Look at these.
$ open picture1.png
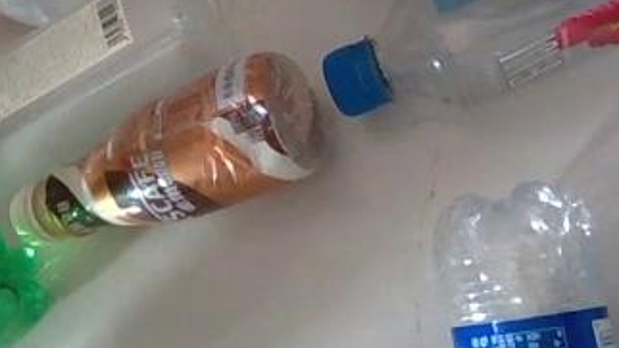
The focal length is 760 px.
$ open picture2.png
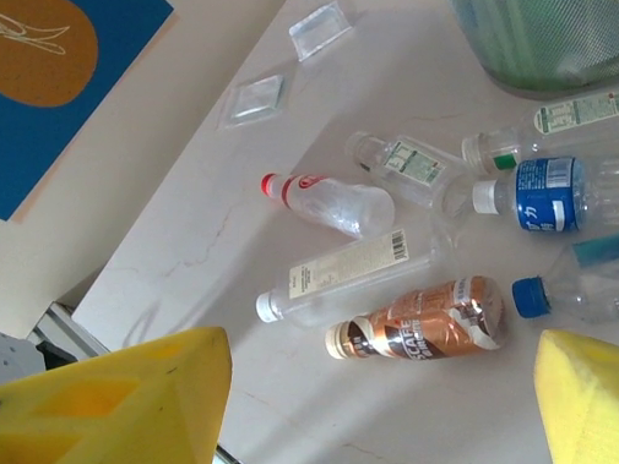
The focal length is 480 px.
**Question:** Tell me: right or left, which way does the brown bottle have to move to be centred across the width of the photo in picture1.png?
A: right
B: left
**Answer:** A

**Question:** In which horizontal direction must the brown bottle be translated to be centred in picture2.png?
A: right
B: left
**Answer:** B

